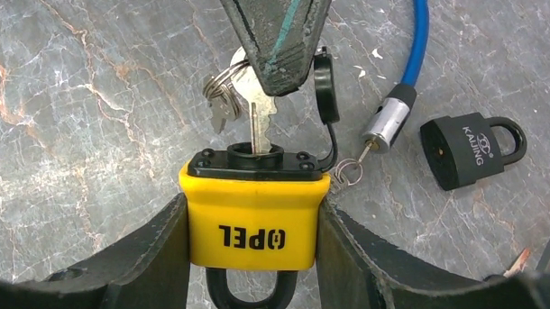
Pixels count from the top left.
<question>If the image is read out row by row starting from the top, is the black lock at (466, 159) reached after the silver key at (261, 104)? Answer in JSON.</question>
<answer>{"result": "yes"}</answer>
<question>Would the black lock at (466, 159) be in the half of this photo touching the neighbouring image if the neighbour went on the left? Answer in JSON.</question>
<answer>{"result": "no"}</answer>
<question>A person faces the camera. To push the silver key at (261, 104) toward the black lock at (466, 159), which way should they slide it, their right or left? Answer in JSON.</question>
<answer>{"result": "left"}</answer>
